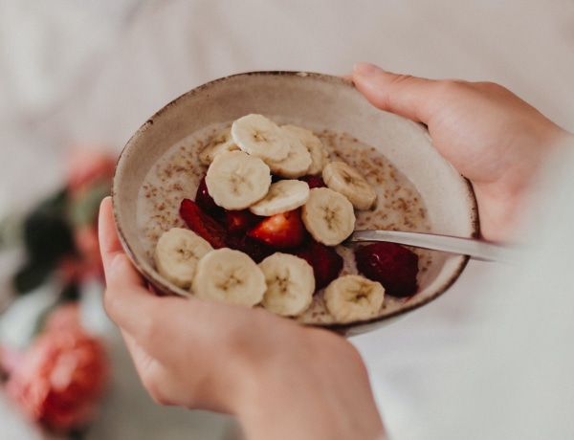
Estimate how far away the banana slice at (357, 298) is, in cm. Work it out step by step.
Edges: (323, 298), (384, 298)
Real size ≈ 2.6 cm
Size in pixels = 384 - 323 = 61 px
Focal length ≈ 900 px
Distance = focal length × real size / size in pixels = 900 × 2.6 / 61 = 38.4 cm
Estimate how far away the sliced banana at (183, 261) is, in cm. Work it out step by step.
Edges: (193, 232), (164, 278)
Real size ≈ 2.3 cm
Size in pixels = √((193 - 164)² + (278 - 232)²) = 54 px
Distance = focal length × real size / size in pixels = 900 × 2.3 / 54 = 38.3 cm
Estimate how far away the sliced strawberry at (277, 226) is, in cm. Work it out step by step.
Edges: (248, 235), (302, 221)
Real size ≈ 2.5 cm
Size in pixels = √((302 - 248)² + (235 - 221)²) = 56 px
Distance = focal length × real size / size in pixels = 900 × 2.5 / 56 = 40.2 cm
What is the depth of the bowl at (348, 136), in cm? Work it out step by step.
Edges: (111, 198), (475, 198)
Real size ≈ 17.7 cm
Size in pixels = 475 - 111 = 364 px
Distance = focal length × real size / size in pixels = 900 × 17.7 / 364 = 43.8 cm
